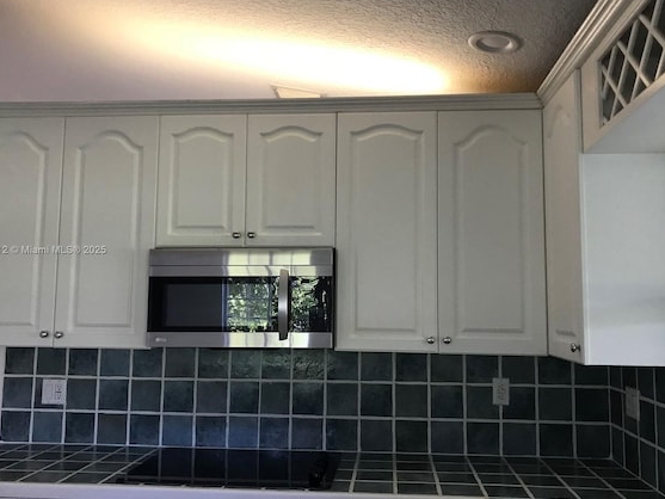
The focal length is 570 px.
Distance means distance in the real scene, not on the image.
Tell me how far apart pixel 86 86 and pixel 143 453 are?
1.56m

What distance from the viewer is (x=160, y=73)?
230 centimetres

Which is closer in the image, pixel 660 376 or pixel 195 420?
pixel 660 376

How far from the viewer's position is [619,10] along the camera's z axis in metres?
1.39

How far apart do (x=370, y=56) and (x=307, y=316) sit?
97 centimetres

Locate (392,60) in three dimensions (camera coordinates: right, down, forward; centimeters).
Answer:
(22, -70, 210)

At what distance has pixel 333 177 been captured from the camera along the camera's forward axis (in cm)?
213

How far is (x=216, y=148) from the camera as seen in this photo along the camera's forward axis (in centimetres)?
219

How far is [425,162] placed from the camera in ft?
6.92

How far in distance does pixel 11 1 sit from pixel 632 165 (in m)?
1.92

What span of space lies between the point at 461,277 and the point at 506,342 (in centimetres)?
28

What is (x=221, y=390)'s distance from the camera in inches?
92.9

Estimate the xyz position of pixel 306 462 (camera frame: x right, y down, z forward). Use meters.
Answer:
(-0.10, 0.80, 2.13)

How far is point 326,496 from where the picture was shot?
1.77 meters

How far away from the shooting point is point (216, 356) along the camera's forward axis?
7.80ft

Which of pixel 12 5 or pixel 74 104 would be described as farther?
pixel 74 104

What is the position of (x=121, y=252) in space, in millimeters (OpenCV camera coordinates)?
(-806, 12, 2174)

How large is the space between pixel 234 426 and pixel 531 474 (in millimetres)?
1157

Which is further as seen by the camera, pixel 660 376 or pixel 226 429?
pixel 226 429

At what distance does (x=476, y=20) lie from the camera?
178cm

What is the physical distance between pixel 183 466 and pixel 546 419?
140 cm
